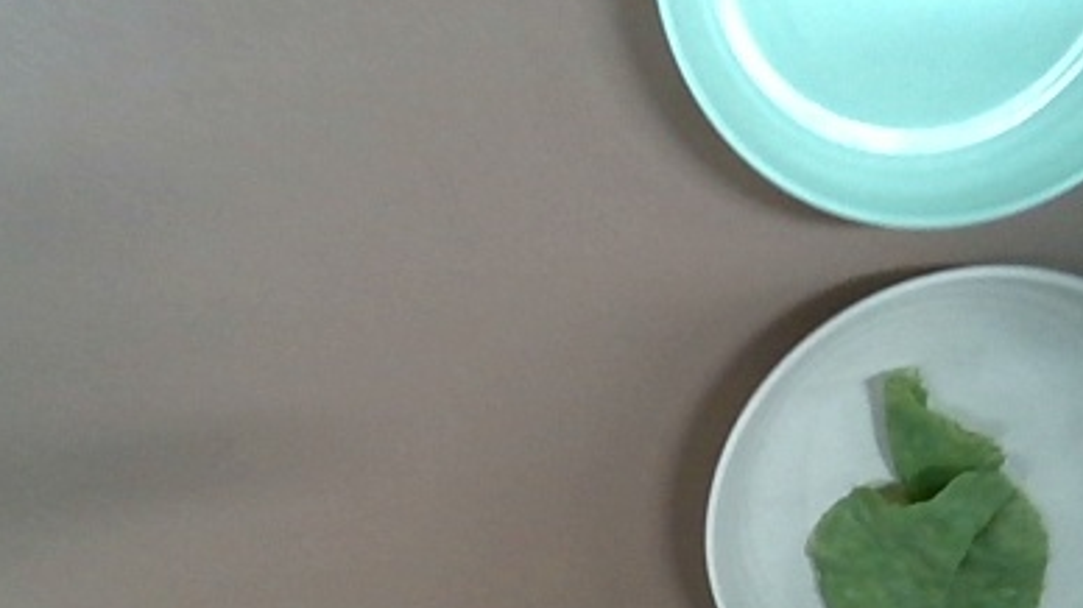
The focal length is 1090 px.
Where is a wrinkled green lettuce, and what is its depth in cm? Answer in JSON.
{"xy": [930, 561], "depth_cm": 42.6}
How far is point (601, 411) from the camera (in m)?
0.421
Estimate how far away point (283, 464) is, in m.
0.424
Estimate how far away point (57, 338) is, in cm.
40.5
